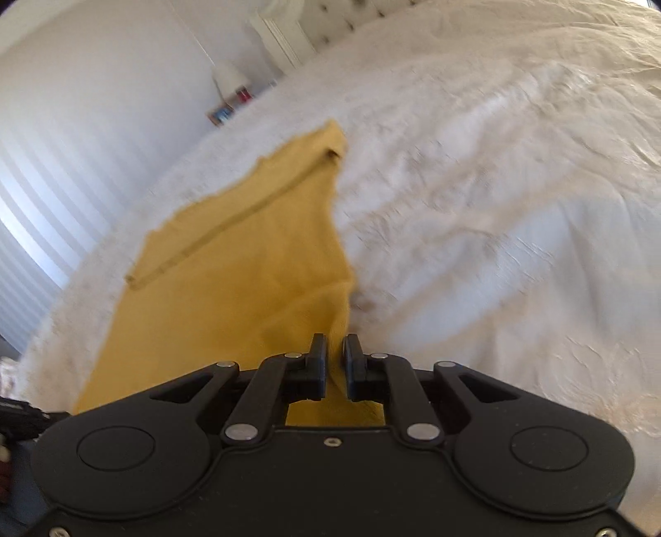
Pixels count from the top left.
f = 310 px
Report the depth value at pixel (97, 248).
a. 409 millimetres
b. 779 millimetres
b. 779 millimetres
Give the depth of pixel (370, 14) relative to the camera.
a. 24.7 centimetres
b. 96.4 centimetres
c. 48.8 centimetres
b. 96.4 centimetres
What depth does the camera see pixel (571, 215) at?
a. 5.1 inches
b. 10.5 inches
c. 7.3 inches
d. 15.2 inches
a. 5.1 inches
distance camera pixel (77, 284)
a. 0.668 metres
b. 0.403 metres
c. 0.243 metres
a. 0.668 metres
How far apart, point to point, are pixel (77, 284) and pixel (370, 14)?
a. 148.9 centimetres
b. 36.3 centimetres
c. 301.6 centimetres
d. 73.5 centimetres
a. 148.9 centimetres
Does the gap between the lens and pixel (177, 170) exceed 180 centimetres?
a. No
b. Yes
a. No
